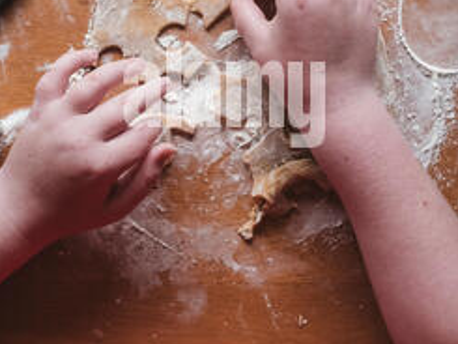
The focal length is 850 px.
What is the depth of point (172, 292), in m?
0.58
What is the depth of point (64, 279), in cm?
58.5
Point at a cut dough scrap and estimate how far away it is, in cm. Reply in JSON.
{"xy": [277, 178], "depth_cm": 57.7}
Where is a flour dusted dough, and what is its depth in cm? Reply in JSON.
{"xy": [174, 10], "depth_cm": 59.7}
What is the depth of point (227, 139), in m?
0.59
